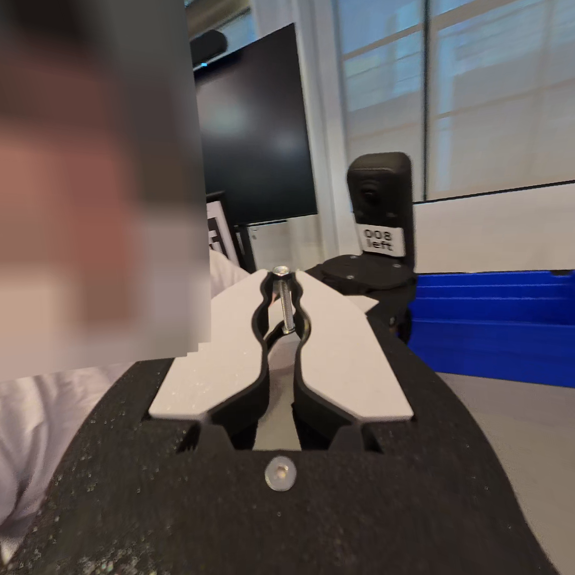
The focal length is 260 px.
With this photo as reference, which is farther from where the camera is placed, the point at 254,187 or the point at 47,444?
the point at 254,187

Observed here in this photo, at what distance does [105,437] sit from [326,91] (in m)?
3.15

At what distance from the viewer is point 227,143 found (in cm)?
170.1

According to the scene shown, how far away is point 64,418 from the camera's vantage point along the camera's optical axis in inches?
10.47

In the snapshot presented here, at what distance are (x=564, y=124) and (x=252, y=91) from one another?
7.811ft

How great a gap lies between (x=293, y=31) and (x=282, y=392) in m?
1.76

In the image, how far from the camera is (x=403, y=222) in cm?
19.8

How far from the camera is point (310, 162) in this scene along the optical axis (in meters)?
1.58

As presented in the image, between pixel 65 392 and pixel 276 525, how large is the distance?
0.34 m

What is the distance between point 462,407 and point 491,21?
3188 millimetres

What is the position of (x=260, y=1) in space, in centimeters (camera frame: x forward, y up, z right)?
(222.8, 240.2, -22.9)

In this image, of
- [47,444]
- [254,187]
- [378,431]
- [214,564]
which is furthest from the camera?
[254,187]

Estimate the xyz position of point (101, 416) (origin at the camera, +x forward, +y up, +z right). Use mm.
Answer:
(60, -31, -44)

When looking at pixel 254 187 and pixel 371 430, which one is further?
pixel 254 187

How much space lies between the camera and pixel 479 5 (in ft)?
6.62

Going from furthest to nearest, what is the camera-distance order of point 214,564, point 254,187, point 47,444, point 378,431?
1. point 254,187
2. point 47,444
3. point 378,431
4. point 214,564

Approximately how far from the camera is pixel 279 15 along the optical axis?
225.0 centimetres

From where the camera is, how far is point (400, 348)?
82mm

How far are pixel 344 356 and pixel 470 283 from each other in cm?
58.5

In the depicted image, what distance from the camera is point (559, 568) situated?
0.20 metres

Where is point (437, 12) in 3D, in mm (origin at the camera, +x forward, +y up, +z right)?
(2116, 2169, 1184)

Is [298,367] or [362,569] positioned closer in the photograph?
[362,569]

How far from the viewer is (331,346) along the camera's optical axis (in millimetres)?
82
